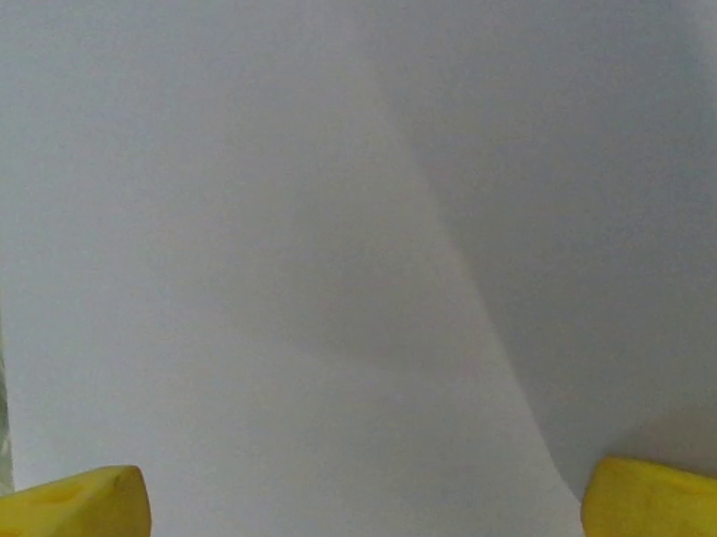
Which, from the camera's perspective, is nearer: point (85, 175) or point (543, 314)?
point (543, 314)

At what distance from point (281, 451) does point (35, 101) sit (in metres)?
0.10

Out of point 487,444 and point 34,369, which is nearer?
point 487,444

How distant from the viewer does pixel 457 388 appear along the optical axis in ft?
0.33

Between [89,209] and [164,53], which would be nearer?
[164,53]

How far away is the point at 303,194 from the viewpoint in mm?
108

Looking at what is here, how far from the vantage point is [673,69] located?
7.5 cm

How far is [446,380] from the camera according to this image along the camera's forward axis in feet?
0.33

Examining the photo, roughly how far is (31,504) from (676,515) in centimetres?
8.4

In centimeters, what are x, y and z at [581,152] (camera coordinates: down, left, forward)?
(-1.7, -3.3, 8.3)

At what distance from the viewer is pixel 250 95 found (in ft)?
0.36

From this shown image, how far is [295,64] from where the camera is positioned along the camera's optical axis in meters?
0.10

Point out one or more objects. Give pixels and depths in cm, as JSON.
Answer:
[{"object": "paper", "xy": [336, 216], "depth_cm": 10.5}]

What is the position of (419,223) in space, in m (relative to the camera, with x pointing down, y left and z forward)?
(-0.008, -0.010, 0.097)

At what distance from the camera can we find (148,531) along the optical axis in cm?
9.3

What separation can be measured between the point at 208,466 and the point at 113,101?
0.286ft

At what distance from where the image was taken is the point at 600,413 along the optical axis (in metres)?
0.09

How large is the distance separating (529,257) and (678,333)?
0.02m
